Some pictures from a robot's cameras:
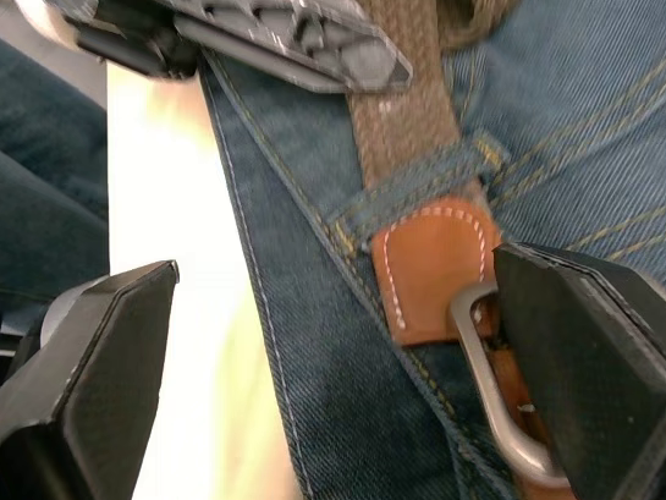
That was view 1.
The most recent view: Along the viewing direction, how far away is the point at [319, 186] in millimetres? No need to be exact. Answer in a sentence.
The camera is separated from the point at [319, 186] by 139 millimeters.
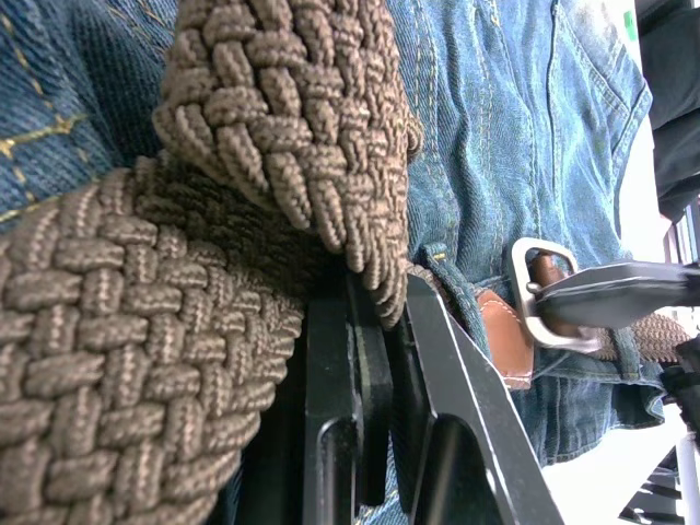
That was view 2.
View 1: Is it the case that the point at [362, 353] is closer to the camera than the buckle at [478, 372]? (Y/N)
N
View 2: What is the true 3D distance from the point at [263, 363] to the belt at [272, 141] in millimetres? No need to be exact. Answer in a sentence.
The point at [263, 363] and the belt at [272, 141] are 30 millimeters apart.
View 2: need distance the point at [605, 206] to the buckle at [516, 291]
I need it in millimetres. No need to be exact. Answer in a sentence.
Measured in 3D, the distance from the point at [605, 206] to the buckle at [516, 291] is 174 millimeters.
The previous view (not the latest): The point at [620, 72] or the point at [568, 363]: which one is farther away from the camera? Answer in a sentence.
Comparing the point at [620, 72] with the point at [568, 363], the object at greater depth is the point at [620, 72].
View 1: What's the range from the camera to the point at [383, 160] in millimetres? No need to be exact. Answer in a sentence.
The camera is separated from the point at [383, 160] by 132 millimeters.
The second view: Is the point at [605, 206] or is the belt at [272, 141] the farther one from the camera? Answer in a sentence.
Of the point at [605, 206] and the belt at [272, 141], the more remote from the camera is the point at [605, 206].
